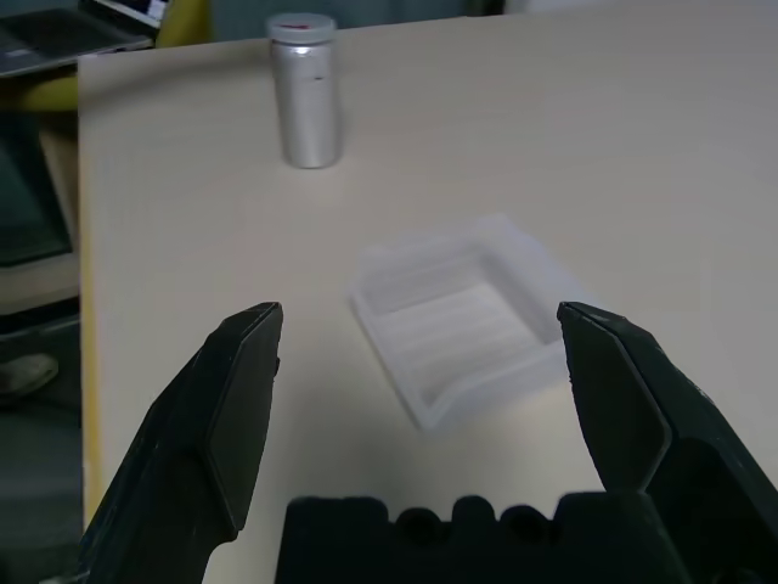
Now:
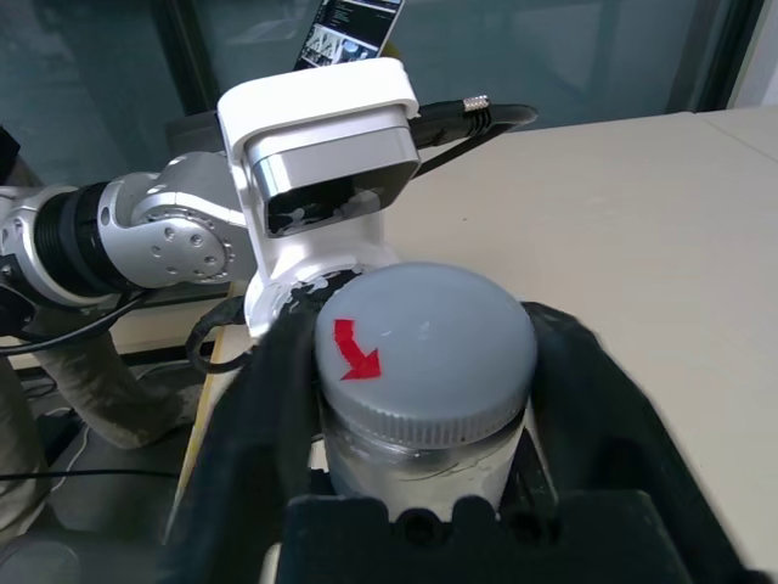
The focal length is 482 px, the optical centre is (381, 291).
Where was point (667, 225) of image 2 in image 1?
[456, 73]
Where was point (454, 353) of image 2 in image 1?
out of view
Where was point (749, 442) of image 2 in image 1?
[518, 168]
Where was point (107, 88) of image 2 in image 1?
out of view
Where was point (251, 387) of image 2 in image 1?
on the gripper
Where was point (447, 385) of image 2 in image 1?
out of view
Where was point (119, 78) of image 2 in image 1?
out of view
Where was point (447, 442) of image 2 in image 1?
out of view
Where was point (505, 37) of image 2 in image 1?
out of view
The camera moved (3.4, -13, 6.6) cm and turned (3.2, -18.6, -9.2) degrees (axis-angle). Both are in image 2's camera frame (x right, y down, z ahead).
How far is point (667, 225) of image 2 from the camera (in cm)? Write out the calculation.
Same point in image 1: (456, 73)
Lens distortion: small
Corrected for the turn = (456, 73) rotated by (-3.2, 18.6, 9.2) degrees = (664, 110)
Disparity in y = 110 - 225 = -115 px
Pixels from centre = 110 - 291 = -181 px
Depth = (focal length · move down - pixels from centre · move ahead) / disparity = (482 · (-13) - (-181) · 6.6) / (-115) = (-6266 - (-1194.6)) / (-115) = -5071.4 / (-115) = 44.1 cm
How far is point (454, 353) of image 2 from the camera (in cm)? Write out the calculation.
Same point in image 1: out of view, so can't triangulate
Estimated depth ≈ 9.8 cm
